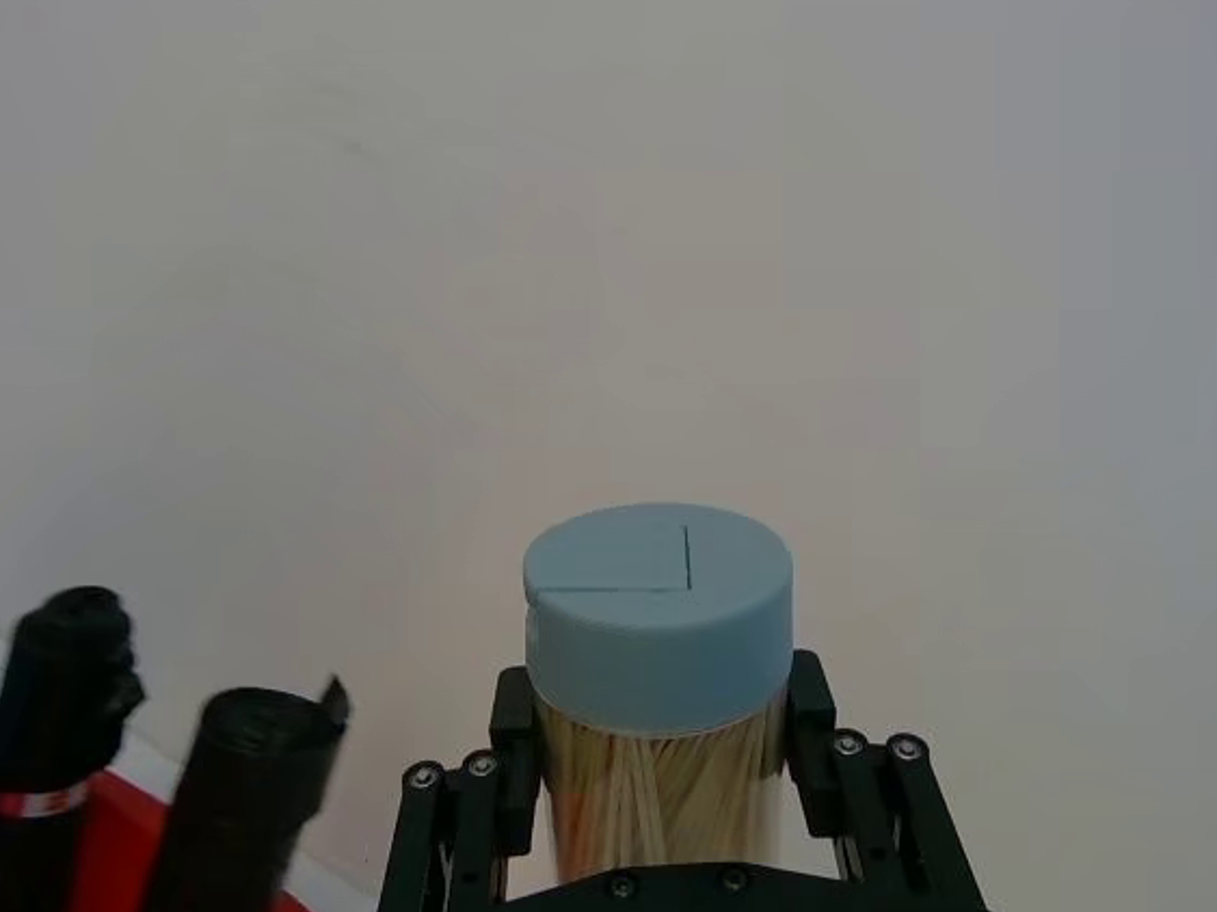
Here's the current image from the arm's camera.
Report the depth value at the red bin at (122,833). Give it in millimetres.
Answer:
346
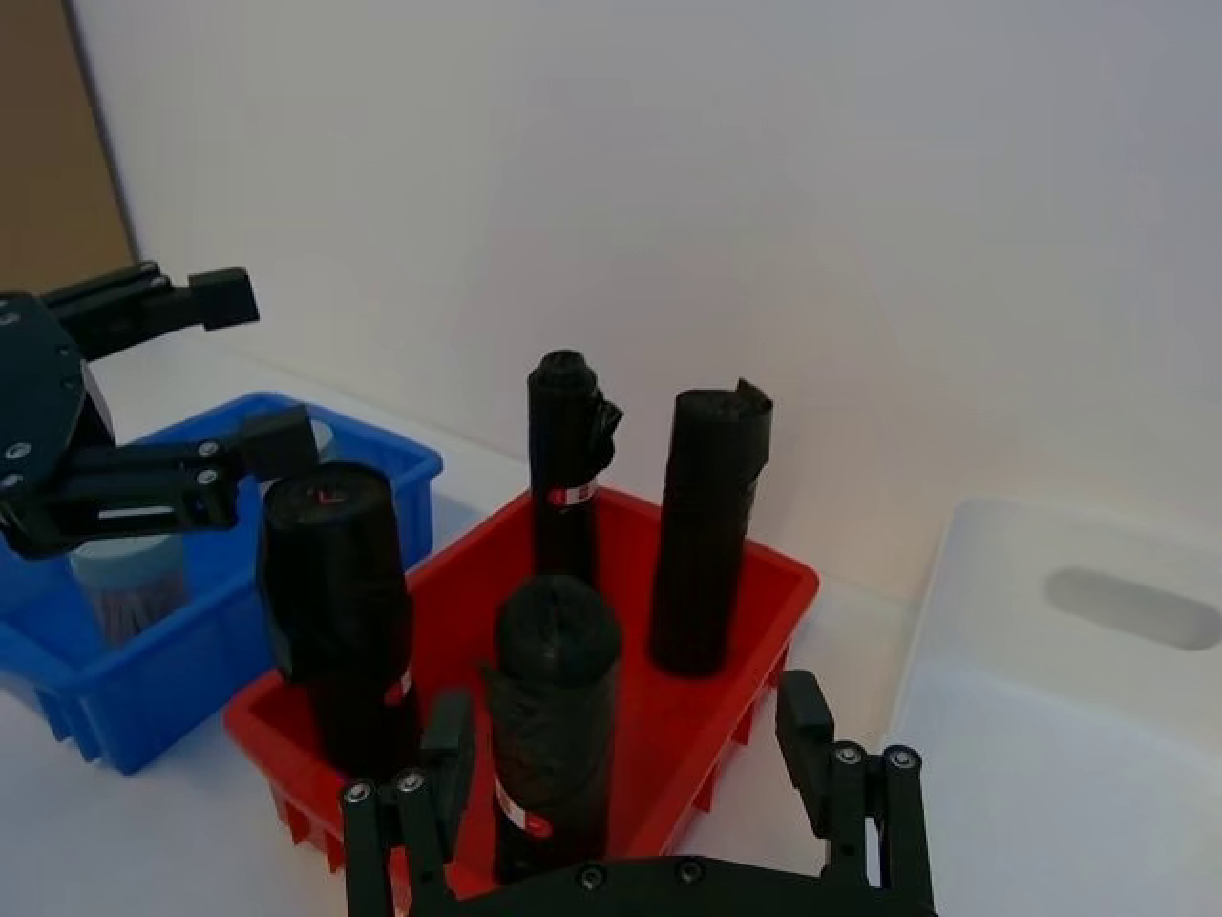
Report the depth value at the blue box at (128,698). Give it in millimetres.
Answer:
339
